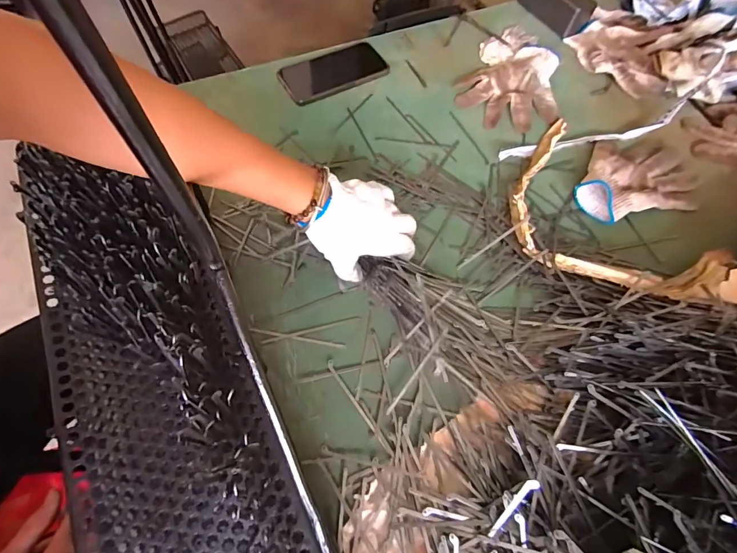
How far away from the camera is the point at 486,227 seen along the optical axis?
0.501m

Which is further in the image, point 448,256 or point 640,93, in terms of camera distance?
point 640,93

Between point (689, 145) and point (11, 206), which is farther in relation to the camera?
point (11, 206)

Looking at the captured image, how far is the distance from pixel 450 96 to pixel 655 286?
38.5 centimetres

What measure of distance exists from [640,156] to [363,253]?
0.452 metres

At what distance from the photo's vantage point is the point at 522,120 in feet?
1.896

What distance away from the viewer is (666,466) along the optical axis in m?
0.339

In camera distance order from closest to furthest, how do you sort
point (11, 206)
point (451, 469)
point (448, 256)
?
point (451, 469) → point (448, 256) → point (11, 206)

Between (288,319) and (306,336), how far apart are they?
0.030 m

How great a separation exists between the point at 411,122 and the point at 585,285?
326 mm

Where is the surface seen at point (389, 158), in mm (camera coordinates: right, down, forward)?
(29, -166, 548)

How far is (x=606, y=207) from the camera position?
0.511 metres

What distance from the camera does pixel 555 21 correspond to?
0.691 m

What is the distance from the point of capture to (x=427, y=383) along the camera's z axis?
40.9cm

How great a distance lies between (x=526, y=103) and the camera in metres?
0.589

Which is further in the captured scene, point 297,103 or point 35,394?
point 297,103

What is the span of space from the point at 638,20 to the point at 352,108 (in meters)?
0.579

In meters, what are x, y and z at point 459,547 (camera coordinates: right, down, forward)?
(0.076, 0.226, 0.326)

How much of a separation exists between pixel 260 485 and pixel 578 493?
0.268 meters

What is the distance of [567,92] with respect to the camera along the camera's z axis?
61.7 cm

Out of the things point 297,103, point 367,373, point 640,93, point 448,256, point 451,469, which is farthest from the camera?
point 640,93

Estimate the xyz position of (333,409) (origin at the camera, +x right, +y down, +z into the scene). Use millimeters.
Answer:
(-35, 133, 389)

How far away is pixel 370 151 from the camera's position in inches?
21.42
